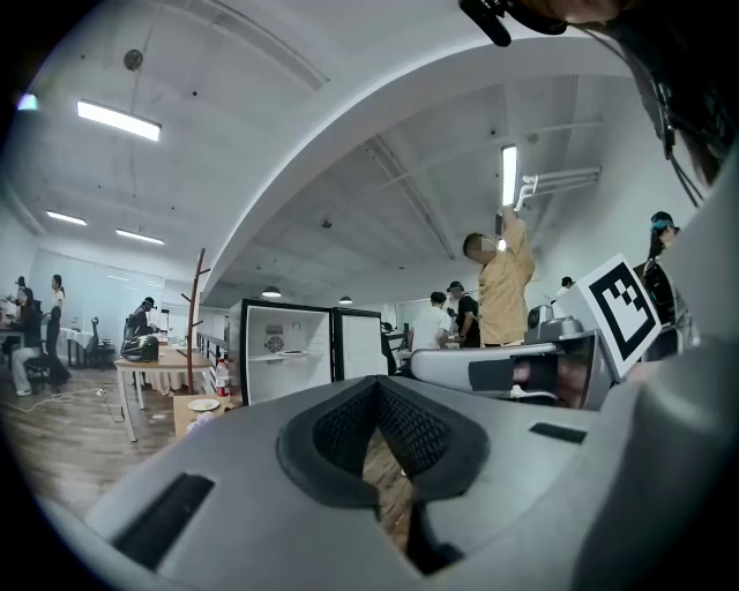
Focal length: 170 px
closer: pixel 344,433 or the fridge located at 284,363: pixel 344,433
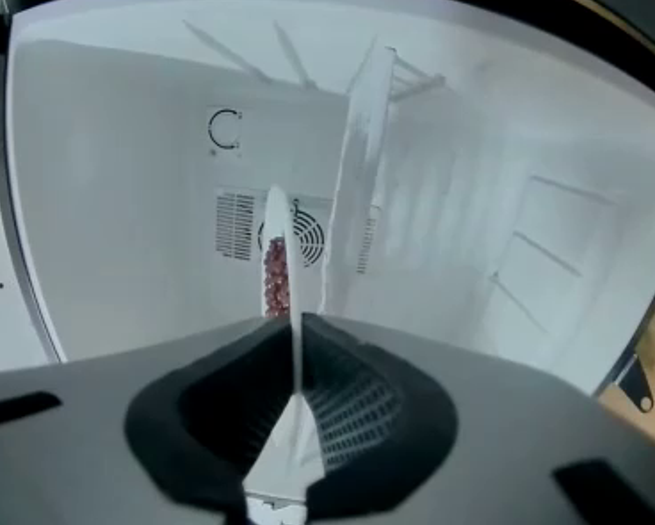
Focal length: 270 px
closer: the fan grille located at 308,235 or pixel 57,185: pixel 57,185
